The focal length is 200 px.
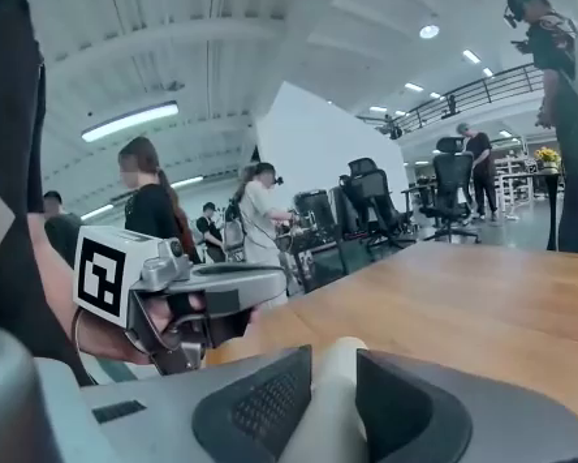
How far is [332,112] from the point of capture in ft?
12.14

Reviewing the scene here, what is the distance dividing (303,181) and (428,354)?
3.27 m

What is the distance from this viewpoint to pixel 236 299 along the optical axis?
19.8 cm

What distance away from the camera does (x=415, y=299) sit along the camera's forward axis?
15.81 inches

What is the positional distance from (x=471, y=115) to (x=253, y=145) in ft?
17.95

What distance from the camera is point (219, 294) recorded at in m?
0.19

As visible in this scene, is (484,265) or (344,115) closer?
(484,265)

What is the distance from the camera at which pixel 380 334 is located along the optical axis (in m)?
0.33

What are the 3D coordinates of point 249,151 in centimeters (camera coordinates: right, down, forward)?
(-92.4, -177.6, 442.5)

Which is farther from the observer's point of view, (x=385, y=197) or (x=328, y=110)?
(x=328, y=110)

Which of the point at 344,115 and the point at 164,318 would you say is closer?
the point at 164,318

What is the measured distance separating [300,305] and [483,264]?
2.034 feet

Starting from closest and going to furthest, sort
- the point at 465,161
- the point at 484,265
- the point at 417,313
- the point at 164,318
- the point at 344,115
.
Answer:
the point at 164,318 → the point at 417,313 → the point at 484,265 → the point at 465,161 → the point at 344,115

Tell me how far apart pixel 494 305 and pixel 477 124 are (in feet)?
19.76

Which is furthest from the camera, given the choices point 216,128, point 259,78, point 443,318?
point 216,128

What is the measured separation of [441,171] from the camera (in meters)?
1.52

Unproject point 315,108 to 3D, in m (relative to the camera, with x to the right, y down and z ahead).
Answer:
(0.418, -2.363, 3.522)

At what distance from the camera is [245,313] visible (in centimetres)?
22.9

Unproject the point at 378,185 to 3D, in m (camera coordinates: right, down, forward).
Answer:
(0.865, -0.475, 1.808)

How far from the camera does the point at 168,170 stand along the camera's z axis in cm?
450.7

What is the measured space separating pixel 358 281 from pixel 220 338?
0.53 m

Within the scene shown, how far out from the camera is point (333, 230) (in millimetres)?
1741

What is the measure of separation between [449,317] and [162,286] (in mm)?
476
